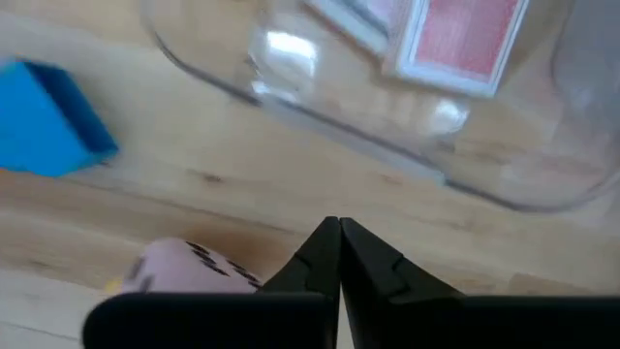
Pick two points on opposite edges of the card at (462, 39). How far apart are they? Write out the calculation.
Actual span ≈ 7.6 cm
Edge pixels: (392, 23), (509, 50)
Span in pixels = sqrt((509 - 392)^2 + (50 - 23)^2) = 120 px
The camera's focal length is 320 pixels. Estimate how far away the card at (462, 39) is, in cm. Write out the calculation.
Distance = focal length * actual span / span in pixels = 320 * 7.6 / 120 = 20.3 cm
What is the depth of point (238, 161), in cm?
21.3
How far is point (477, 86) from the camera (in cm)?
20.2
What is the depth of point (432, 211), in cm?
21.8
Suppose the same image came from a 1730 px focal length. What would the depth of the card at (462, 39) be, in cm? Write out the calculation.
Distance = focal length * actual span / span in pixels = 1730 * 7.6 / 120 = 109.6 cm
